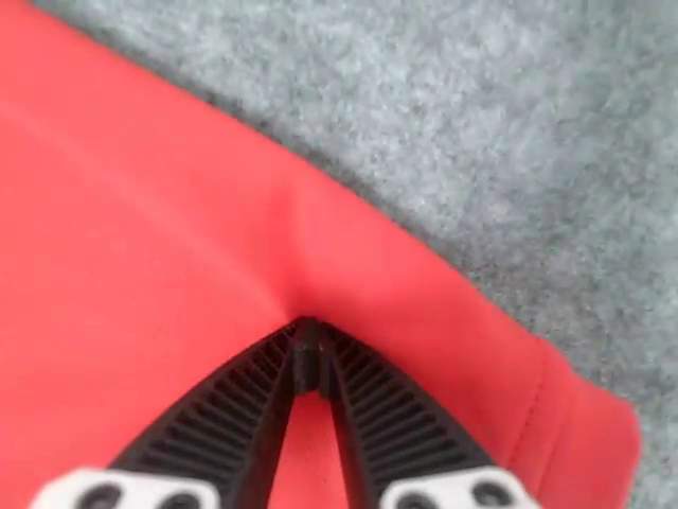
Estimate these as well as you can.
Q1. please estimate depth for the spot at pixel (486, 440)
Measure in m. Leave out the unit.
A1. 0.117

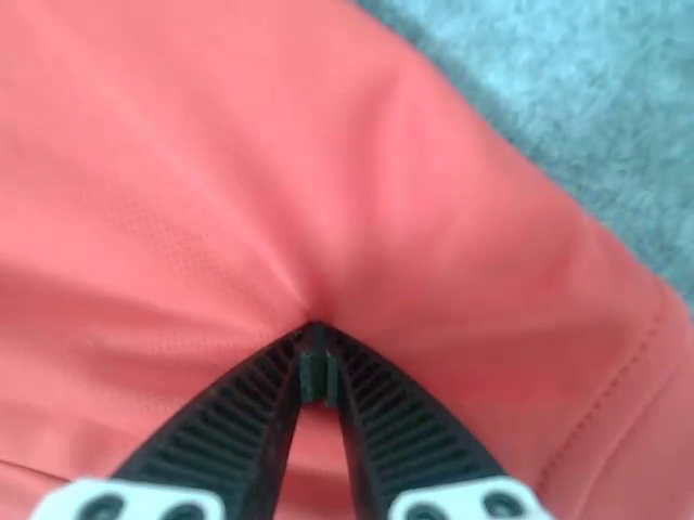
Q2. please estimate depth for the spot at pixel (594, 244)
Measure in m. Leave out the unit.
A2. 0.104

